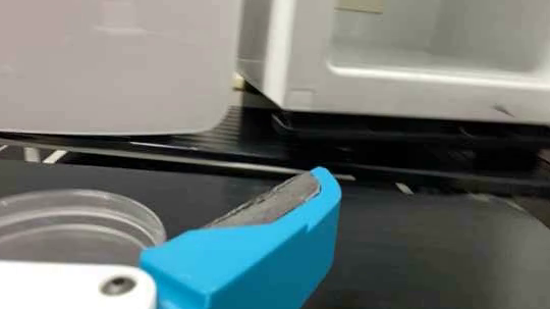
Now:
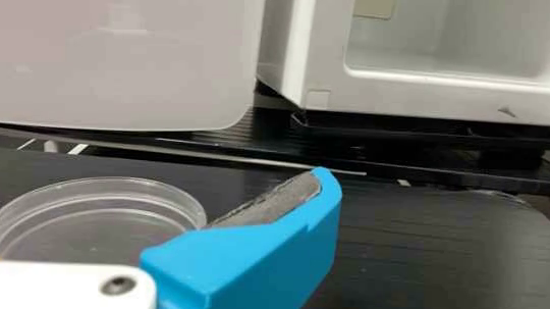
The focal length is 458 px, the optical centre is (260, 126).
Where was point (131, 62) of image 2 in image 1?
[102, 62]
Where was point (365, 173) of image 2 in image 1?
[353, 178]
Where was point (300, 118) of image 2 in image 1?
[283, 120]
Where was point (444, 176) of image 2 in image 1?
[436, 179]
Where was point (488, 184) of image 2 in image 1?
[482, 187]
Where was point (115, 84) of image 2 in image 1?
[85, 86]
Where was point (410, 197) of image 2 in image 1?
[402, 201]
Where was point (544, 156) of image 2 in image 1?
[541, 156]
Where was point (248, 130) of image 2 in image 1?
[230, 132]
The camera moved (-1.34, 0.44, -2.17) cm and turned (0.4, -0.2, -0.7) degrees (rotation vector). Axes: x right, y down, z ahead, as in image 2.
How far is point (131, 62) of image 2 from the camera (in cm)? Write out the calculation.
Same point in image 1: (102, 62)
Lens distortion: small
Corrected for the turn = (102, 62) rotated by (-0.4, 0.2, 0.7) degrees = (105, 63)
Parallax in x = 105 - 131 = -26 px
Pixels from centre = 105 - 260 = -155 px
Depth = (focal length * move right - pixels from centre * move ahead) / parallax = (458 * (-1.34) - (-155) * (-2.17)) / (-26) = (-613.72 - 336.35) / (-26) = -950.07 / (-26) = 36.5 cm
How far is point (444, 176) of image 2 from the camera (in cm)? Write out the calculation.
Same point in image 1: (436, 179)
Lens distortion: small
Corrected for the turn = (436, 179) rotated by (-0.4, 0.2, 0.7) degrees = (437, 184)
Parallax in y = 184 - 176 = 8 px, too small to triangulate
Depth by eye ≈ 38.9 cm
